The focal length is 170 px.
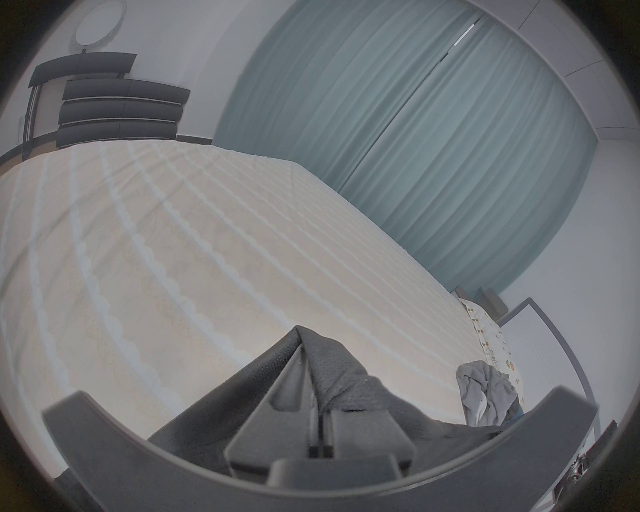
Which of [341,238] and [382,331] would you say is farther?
[341,238]

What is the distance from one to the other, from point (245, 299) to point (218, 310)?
0.038 meters

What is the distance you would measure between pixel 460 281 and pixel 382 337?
4.846 feet

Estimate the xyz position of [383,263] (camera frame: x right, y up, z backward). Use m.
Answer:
(0.226, -0.029, -0.590)

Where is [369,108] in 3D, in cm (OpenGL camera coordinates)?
(36.6, 107.8, -100.1)

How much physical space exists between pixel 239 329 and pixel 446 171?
1.449 meters

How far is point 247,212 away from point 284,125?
1.397 meters

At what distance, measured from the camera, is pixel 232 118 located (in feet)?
4.641

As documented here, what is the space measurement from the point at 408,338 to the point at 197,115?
7.764 ft

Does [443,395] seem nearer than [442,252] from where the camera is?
Yes

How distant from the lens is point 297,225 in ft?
1.402

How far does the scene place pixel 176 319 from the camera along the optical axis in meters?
0.137

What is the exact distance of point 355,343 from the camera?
251 millimetres

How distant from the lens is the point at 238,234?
280mm

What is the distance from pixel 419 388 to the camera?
0.243 meters

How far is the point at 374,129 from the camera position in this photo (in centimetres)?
105.0

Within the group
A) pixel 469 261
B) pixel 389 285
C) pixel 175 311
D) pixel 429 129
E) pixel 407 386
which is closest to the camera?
pixel 175 311

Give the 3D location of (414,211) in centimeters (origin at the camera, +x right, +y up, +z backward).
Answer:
(70.9, 32.6, -116.6)

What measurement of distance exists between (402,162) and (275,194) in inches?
41.35

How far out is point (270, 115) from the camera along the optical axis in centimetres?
127.0

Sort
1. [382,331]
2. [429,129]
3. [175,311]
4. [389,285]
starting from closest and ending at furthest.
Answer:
1. [175,311]
2. [382,331]
3. [389,285]
4. [429,129]

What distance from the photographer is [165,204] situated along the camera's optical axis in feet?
0.718
